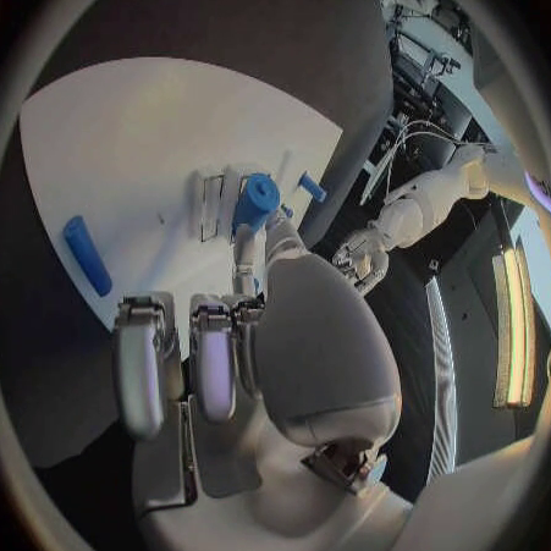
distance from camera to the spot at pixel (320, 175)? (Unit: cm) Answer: 29.7
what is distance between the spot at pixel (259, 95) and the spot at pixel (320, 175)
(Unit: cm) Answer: 22.0
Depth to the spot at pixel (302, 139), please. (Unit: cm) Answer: 18.3
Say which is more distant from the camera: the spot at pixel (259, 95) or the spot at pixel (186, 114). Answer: spot at pixel (259, 95)
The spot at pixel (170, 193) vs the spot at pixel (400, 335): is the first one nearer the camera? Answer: yes
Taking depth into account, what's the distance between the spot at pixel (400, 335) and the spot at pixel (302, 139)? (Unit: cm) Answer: 190.3
